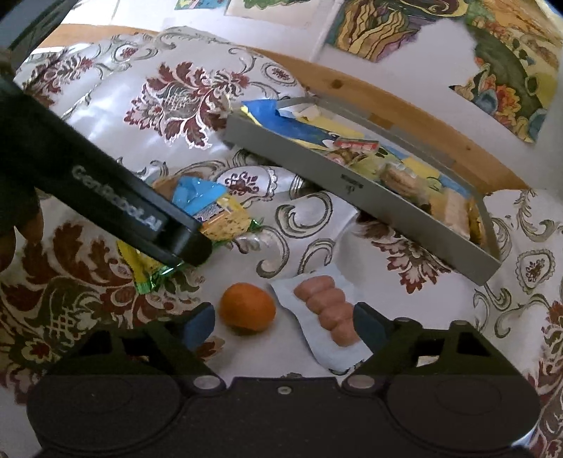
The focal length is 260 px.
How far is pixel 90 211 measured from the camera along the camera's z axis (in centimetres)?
7.0

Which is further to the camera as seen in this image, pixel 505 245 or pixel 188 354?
pixel 505 245

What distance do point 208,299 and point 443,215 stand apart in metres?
0.260

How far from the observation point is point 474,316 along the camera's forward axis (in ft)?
0.672

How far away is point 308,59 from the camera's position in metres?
0.505

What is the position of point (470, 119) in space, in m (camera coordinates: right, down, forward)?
(0.399, -0.264, 0.415)

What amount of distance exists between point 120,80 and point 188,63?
0.410 ft

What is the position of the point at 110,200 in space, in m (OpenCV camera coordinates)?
(-0.059, -0.014, 0.074)

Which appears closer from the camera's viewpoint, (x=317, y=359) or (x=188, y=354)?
(x=188, y=354)

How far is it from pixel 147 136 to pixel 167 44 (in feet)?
0.710

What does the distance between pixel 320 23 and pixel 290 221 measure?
0.546 m

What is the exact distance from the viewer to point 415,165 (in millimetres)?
411

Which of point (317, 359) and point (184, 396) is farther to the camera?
point (317, 359)

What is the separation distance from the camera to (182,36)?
1.133 feet

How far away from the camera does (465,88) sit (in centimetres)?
39.0

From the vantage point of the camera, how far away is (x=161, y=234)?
3.85 inches

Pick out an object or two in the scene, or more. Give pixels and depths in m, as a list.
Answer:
- yellow pack [225,220]: 0.209 m
- grey tray [355,192]: 0.255 m
- sausage pack [326,314]: 0.187 m

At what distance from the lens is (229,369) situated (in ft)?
0.461
